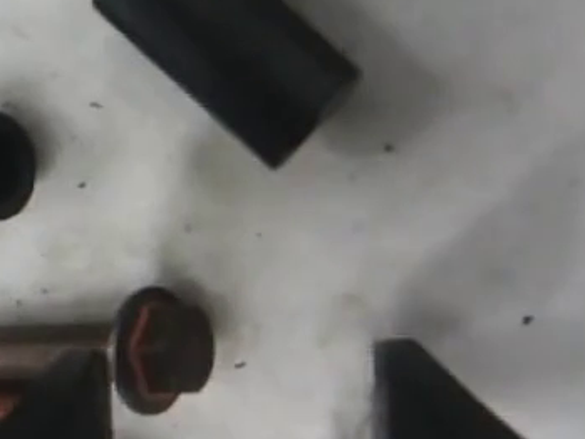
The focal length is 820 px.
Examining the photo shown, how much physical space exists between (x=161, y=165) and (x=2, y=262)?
1.67 inches

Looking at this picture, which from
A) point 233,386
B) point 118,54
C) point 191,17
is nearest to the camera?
point 191,17

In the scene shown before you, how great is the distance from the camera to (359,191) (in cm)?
12.5

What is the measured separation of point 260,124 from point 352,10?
22 millimetres

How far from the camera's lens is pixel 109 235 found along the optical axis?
5.62 inches

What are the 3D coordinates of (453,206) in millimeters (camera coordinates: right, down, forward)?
(23, -2, 121)

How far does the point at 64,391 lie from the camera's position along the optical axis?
10.0 centimetres

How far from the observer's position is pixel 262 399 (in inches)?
5.79

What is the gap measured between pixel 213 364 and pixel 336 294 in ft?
0.088

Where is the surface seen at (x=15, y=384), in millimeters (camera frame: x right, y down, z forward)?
(-53, 32, 158)

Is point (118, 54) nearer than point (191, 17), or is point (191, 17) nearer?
point (191, 17)

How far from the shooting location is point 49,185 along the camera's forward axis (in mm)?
142

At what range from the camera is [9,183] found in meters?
0.136

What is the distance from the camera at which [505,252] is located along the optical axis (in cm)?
12.2

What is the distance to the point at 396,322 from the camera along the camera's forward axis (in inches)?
5.20

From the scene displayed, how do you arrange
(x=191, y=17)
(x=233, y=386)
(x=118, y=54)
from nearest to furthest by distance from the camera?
(x=191, y=17) < (x=118, y=54) < (x=233, y=386)

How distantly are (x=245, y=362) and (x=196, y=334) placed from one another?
0.037 feet

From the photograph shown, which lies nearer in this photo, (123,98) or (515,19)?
(515,19)

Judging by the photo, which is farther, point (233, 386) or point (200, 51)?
point (233, 386)

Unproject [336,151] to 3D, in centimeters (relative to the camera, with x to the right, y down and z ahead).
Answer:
(0.6, -1.0, 12.3)

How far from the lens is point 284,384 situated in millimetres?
144

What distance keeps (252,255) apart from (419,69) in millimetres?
42

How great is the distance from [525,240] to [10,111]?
0.282 ft
